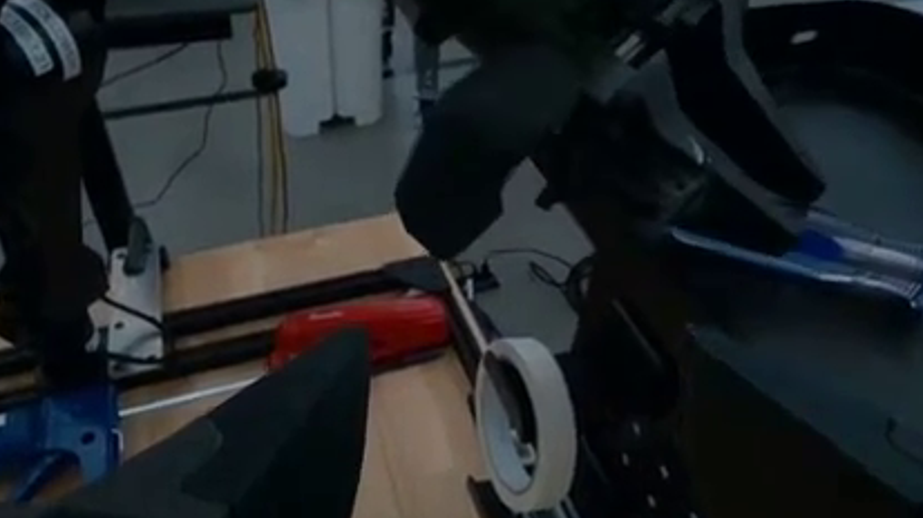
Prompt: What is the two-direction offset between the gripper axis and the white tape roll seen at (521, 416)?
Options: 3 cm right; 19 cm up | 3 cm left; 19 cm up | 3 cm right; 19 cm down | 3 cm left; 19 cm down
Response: 3 cm right; 19 cm down

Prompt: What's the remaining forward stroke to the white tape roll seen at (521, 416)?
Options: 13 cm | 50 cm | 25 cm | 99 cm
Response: 25 cm

